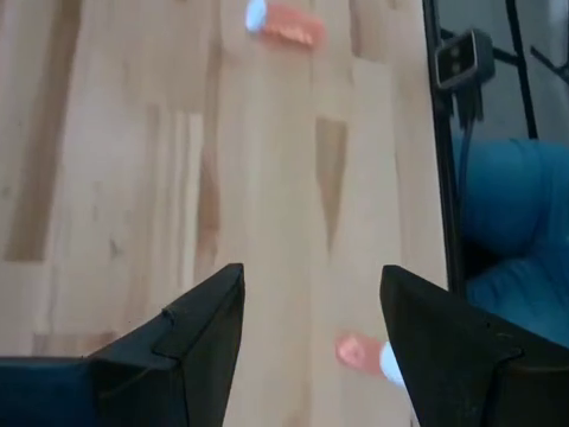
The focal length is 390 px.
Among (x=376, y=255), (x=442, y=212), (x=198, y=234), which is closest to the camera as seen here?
(x=198, y=234)

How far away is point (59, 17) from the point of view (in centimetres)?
25.7

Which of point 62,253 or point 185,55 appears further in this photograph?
point 185,55

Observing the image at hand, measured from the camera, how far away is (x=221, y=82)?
297mm

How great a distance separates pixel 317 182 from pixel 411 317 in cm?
23.4

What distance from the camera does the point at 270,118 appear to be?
30.9 centimetres

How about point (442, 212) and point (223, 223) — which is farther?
point (442, 212)

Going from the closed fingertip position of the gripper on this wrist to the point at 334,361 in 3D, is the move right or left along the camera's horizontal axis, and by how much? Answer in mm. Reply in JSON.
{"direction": "right", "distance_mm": 28}

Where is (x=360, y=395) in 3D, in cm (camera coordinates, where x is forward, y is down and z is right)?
(29.3, 14.0, 5.9)

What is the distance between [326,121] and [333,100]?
0.023 metres

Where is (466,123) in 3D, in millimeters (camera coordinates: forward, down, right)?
(375, -88, 178)

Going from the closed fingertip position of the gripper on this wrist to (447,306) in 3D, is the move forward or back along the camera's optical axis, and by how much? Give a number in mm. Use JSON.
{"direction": "back", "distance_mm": 31}

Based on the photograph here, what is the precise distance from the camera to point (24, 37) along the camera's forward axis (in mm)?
245

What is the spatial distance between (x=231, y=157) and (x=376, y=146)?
0.137 meters

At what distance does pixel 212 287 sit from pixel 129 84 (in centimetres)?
22.9

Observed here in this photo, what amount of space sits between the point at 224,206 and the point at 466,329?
0.225 meters

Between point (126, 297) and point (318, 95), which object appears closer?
point (126, 297)

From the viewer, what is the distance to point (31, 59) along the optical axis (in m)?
0.245

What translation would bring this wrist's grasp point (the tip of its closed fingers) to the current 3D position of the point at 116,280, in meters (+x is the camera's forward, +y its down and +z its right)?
(0.131, 0.022, -0.116)

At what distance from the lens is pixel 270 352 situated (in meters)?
0.271

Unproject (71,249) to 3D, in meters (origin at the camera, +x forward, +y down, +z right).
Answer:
(0.233, 0.022, -0.130)

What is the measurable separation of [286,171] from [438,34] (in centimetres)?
24.3

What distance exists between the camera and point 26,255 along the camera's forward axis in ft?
0.732

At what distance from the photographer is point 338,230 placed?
0.314 m

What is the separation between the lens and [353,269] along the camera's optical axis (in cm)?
31.3

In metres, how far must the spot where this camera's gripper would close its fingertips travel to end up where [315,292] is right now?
0.191

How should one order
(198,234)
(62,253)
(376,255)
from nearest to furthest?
(62,253), (198,234), (376,255)
